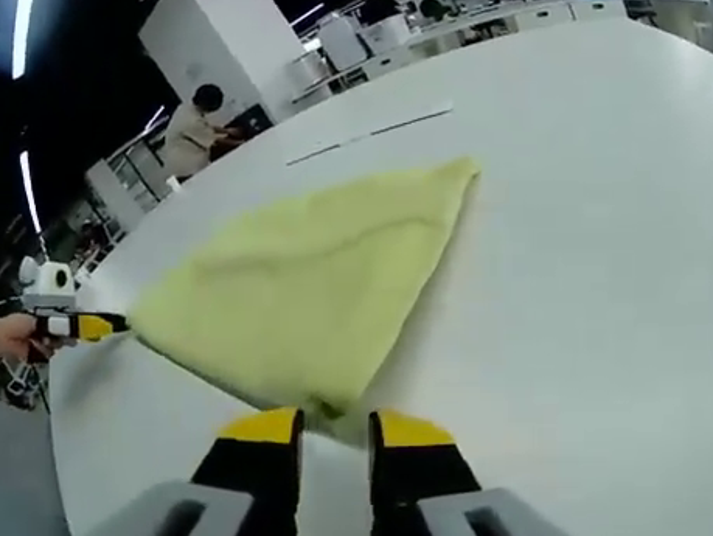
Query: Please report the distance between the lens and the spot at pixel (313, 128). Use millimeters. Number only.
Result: 700
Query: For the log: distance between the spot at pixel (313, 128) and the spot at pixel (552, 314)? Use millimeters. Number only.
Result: 699
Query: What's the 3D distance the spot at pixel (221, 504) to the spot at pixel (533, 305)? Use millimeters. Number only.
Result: 130
